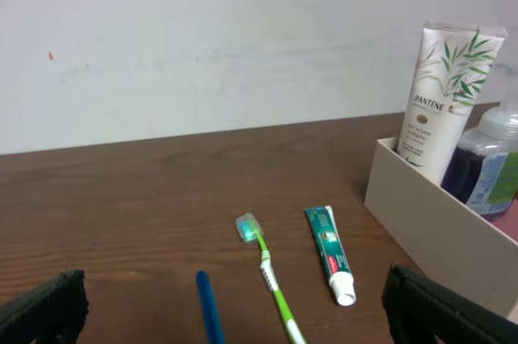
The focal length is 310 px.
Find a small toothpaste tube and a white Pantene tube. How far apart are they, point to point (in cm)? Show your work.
Small toothpaste tube: at (319, 214), depth ≈ 36.7 cm
White Pantene tube: at (460, 46), depth ≈ 25.9 cm
Difference across the image ≈ 17.8 cm
Depth difference = 36.7 − 25.9 = 10.8 cm
Straight-line distance = √(difference across the image² + depth difference²) = √(17.8² + 10.8²) = 20.8 cm
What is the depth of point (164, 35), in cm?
53.4
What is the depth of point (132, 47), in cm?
53.8
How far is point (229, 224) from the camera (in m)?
0.386
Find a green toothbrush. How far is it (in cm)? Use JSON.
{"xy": [248, 227], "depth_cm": 36.3}
